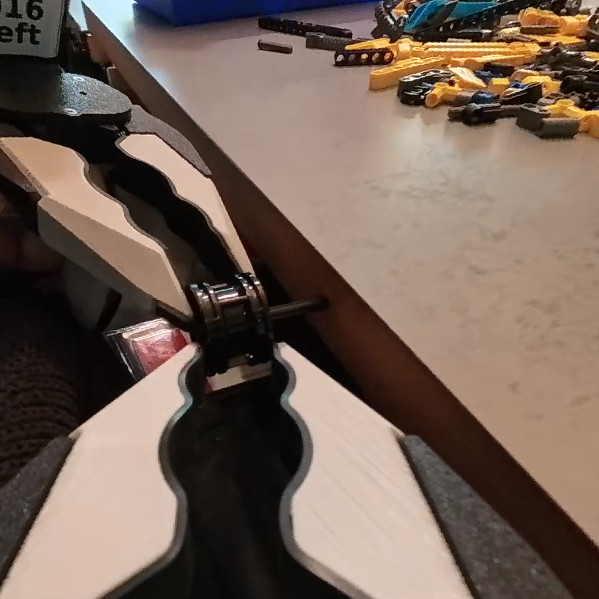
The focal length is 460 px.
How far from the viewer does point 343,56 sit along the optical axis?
35.7 centimetres

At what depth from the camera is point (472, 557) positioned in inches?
2.66

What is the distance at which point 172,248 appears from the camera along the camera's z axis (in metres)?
0.19

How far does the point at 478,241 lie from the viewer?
0.17 meters

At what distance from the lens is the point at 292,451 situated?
0.324ft

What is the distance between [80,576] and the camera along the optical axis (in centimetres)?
5.7

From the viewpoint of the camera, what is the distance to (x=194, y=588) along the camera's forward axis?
11.2 cm
